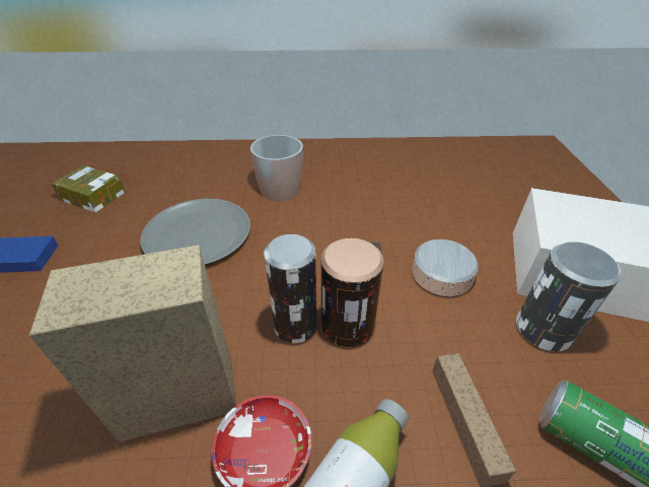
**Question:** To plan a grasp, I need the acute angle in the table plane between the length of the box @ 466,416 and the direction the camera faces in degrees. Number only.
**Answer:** 10

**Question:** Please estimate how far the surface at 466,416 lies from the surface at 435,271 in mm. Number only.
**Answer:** 191

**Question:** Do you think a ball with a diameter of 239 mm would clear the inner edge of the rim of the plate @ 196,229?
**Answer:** No.

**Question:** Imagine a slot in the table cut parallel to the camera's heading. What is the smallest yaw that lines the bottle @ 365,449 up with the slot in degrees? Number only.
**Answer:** 37

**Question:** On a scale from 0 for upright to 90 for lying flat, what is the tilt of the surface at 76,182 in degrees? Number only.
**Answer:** 90

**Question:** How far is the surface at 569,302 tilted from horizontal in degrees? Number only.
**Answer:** 90

